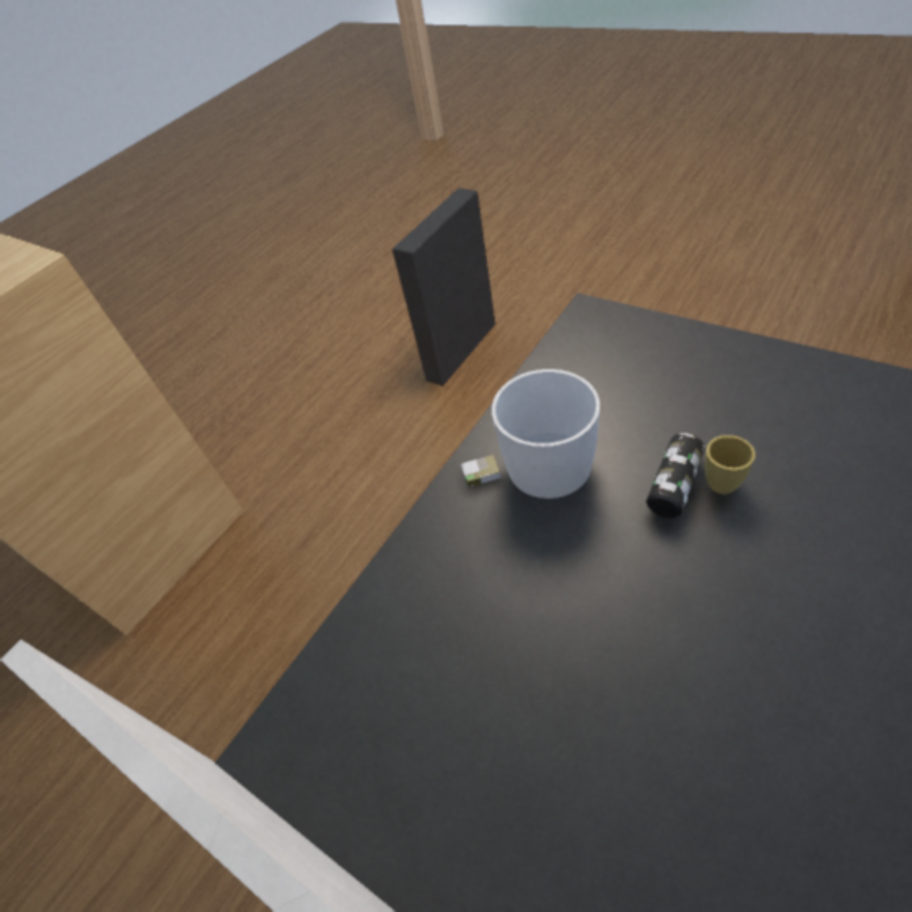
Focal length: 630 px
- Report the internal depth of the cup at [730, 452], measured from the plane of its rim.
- ~7.0 centimetres
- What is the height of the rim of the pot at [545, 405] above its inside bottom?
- ~13.3 centimetres
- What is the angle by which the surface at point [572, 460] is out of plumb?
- ~3 degrees
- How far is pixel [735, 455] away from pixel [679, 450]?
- ~8.1 centimetres
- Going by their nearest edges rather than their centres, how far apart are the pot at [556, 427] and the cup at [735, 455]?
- ~15.7 centimetres
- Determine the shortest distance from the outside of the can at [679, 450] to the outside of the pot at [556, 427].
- ~9.6 centimetres
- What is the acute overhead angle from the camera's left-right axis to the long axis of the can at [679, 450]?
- ~62 degrees
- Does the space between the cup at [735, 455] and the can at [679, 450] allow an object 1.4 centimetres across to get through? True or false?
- false
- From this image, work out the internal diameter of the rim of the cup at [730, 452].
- ~5.8 centimetres
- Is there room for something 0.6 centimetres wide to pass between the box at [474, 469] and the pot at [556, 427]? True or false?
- true
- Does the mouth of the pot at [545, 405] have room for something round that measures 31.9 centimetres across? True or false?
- false
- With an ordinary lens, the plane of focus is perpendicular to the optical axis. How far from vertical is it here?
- ~49 degrees
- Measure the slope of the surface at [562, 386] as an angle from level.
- ~89 degrees
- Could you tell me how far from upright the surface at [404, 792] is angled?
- ~90 degrees
